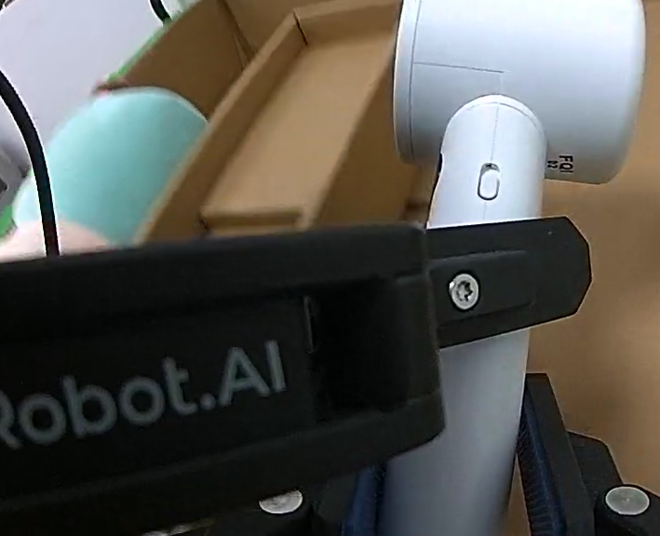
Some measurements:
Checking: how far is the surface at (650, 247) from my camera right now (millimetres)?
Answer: 185 millimetres
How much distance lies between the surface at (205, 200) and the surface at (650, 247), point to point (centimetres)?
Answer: 18.5 centimetres
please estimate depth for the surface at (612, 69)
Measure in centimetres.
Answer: 10.8 centimetres
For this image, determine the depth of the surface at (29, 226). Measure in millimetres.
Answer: 226 millimetres
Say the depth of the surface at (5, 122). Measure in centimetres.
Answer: 242.1 centimetres
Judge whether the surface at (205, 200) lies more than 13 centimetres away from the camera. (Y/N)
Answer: Y
